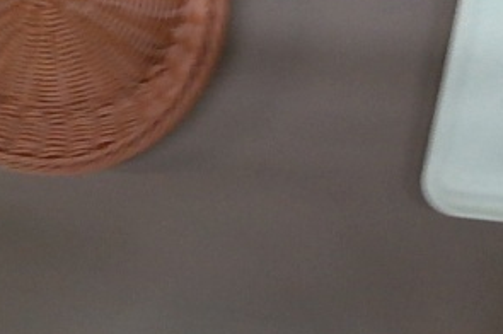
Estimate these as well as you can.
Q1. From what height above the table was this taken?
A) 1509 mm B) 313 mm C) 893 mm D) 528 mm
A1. D

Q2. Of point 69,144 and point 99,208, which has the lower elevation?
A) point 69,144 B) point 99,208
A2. B

